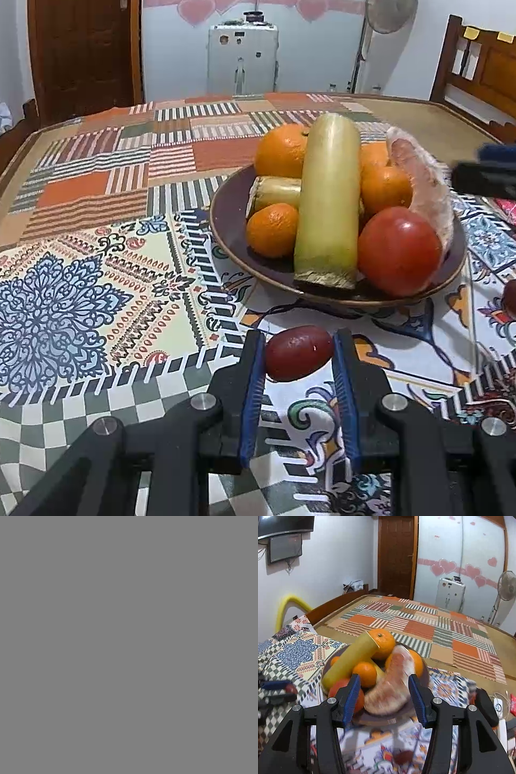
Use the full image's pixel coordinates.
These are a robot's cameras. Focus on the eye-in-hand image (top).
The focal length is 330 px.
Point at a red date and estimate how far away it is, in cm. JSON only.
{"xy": [299, 353], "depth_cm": 11.3}
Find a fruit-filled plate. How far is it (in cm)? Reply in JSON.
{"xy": [231, 227], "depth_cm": 22.7}
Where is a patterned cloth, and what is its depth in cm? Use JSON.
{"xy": [49, 297], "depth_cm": 18.4}
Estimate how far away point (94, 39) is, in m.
1.66
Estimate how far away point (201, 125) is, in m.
0.90
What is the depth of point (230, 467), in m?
0.07
